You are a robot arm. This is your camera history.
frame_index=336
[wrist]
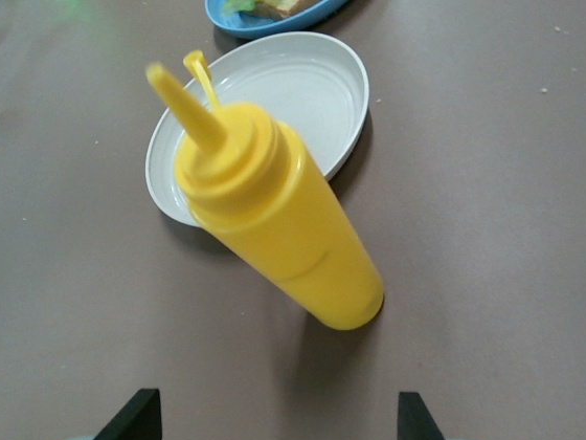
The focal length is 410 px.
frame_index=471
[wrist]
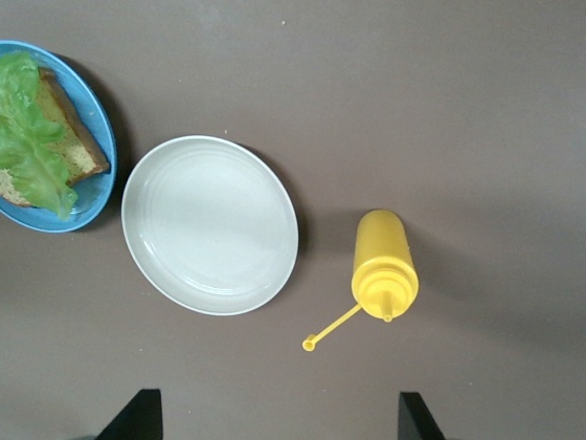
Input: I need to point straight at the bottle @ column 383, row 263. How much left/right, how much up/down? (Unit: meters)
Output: 0.064 m to the right, 0.038 m up
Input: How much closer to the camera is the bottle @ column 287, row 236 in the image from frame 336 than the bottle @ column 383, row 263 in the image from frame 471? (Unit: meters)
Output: 0.146 m
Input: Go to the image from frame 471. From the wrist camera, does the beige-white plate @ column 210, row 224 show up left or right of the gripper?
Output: Left
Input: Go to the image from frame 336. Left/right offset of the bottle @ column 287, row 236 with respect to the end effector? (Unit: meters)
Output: 0.003 m to the right
